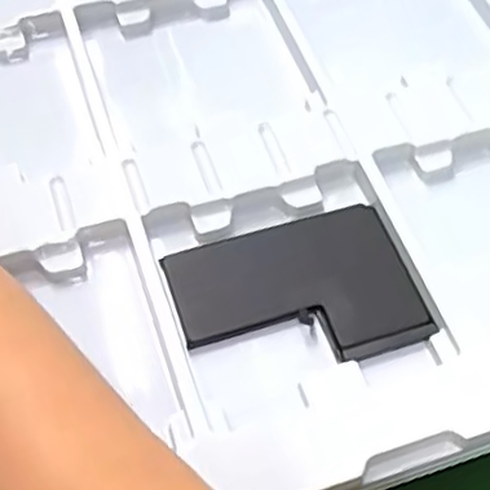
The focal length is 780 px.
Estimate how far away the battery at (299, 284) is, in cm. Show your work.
Edge pixels: (182, 329), (408, 268)
True size ≈ 9.0 cm
Apparent size = √((408 − 182)² + (329 − 268)²) = 234 px
Distance from the camera = focal length × true size ÷ apparent size = 780 × 9.0 ÷ 234 = 30.0 cm
